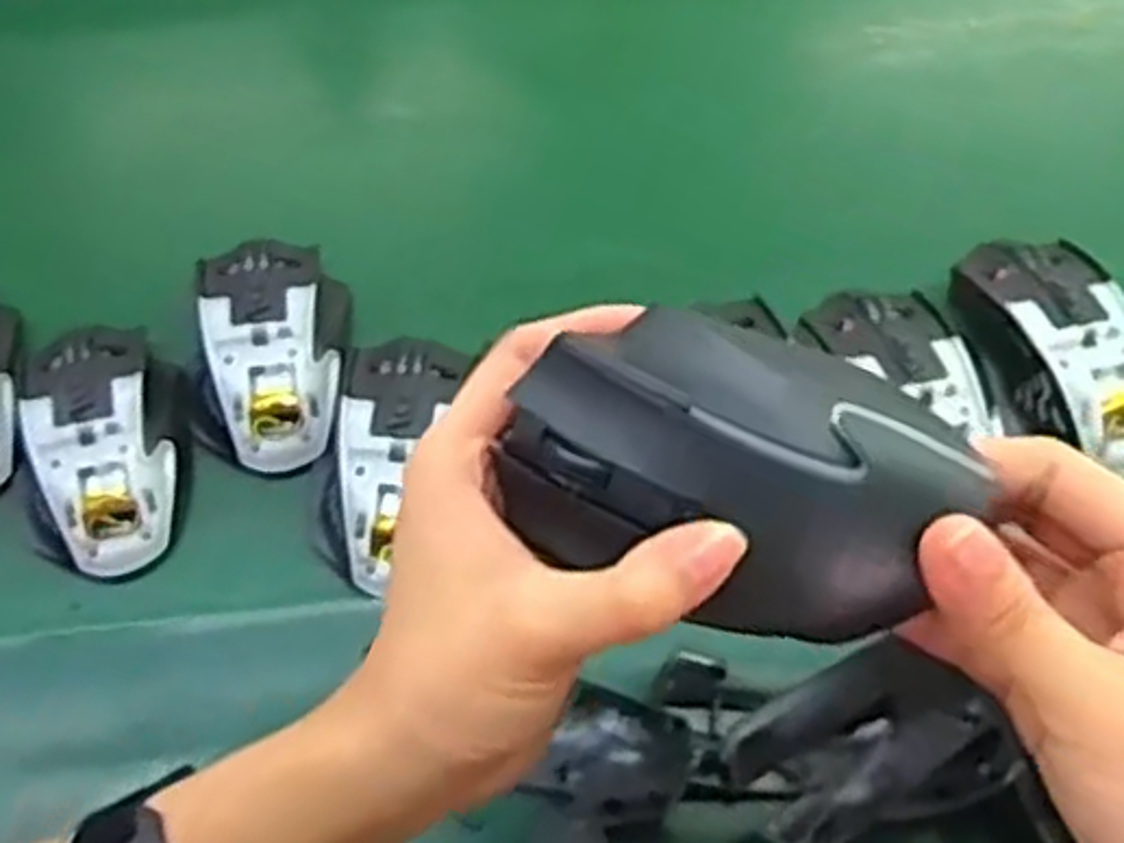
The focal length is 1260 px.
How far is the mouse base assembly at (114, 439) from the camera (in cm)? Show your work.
Endpoints: (89, 326), (119, 582)
True size ≈ 11.3 cm
Size in the image = √((119 − 89)² + (582 − 326)²) = 258 px
Depth = focal length × true size / size in the image = 1260 × 11.3 / 258 = 55.2 cm
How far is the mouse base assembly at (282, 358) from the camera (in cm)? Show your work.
Endpoints: (272, 239), (272, 476)
True size ≈ 10.8 cm
Size in the image = 476 − 239 = 237 px
Depth = focal length × true size / size in the image = 1260 × 10.8 / 237 = 57.4 cm
